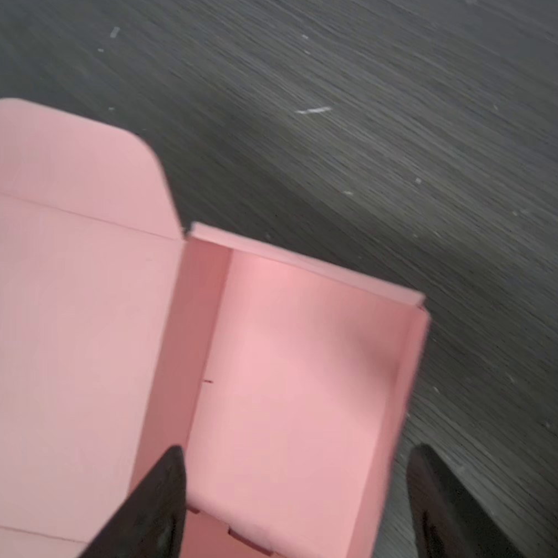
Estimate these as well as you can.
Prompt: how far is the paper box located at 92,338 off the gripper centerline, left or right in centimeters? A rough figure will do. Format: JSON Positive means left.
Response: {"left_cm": 9}

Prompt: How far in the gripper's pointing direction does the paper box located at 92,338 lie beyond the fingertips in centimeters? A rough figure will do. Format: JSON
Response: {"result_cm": 7}

